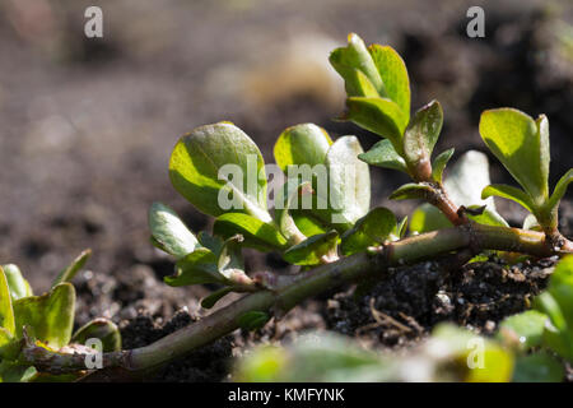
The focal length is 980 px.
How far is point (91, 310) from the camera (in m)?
0.209
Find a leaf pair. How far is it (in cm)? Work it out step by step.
Location: (374, 88)
Opposite edges: (350, 35), (400, 151)
Apparent size = √((400 - 350)² + (151 - 35)²) = 126 px
Real size ≈ 2.0 cm
Depth = focal length × real size / apparent size = 980 × 2.0 / 126 = 15.6 cm
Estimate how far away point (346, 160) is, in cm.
16.6
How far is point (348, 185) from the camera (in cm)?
16.7
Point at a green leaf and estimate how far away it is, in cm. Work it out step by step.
Location: (220, 171)
Opposite edges: (180, 139), (270, 218)
Apparent size = √((270 - 180)² + (218 - 139)²) = 120 px
Real size ≈ 2.0 cm
Depth = focal length × real size / apparent size = 980 × 2.0 / 120 = 16.3 cm
